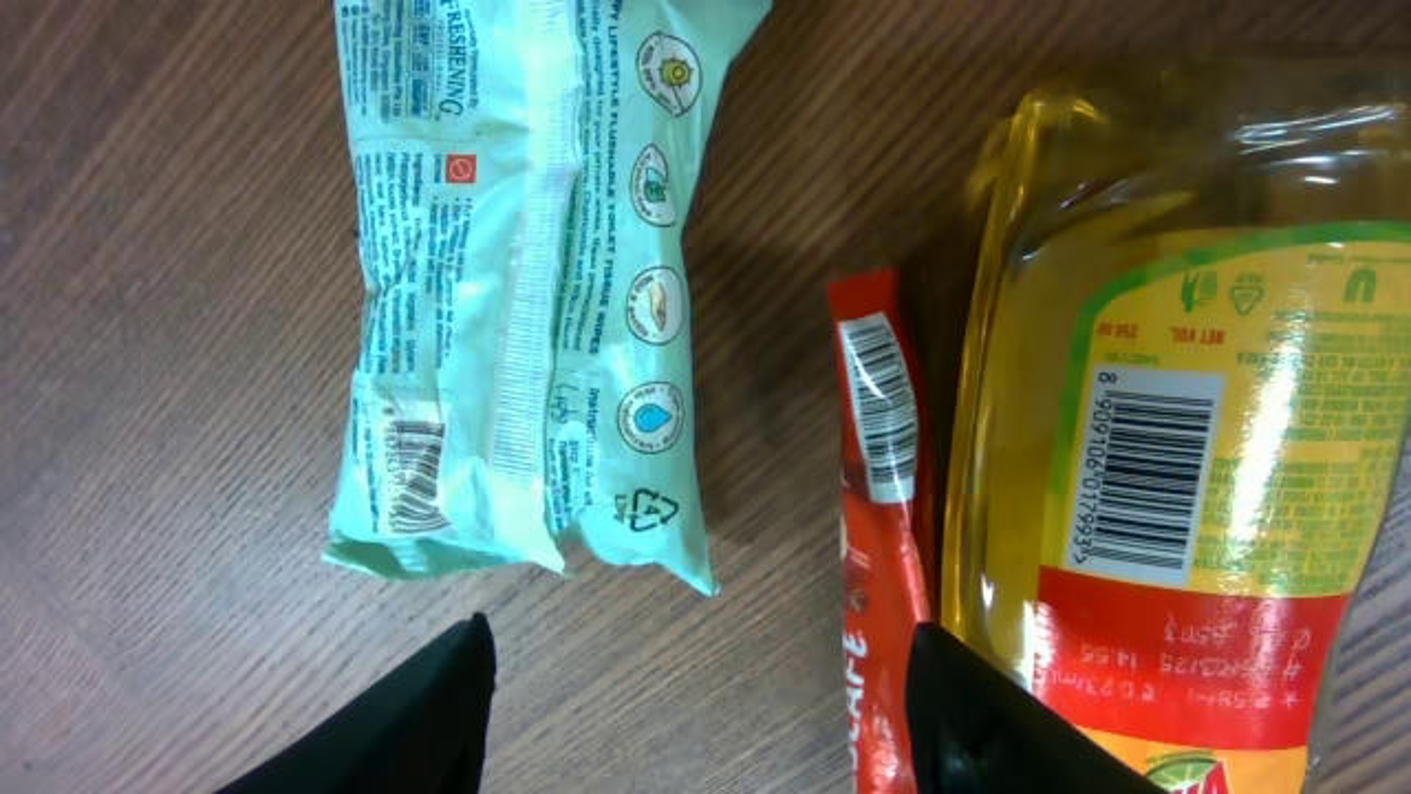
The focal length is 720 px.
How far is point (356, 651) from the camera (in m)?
0.18
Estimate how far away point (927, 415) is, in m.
0.14
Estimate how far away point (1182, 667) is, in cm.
10.4
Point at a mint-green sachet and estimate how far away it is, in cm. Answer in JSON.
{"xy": [532, 102], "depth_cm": 12.0}
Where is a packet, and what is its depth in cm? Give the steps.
Location: (889, 548)
Endpoints: (843, 534), (929, 531)
Size in pixels = √((929 − 843)² + (534 − 531)²) = 86 px
Physical size ≈ 1.6 cm
Depth = focal length × physical size ÷ size in pixels = 720 × 1.6 ÷ 86 = 13.4 cm
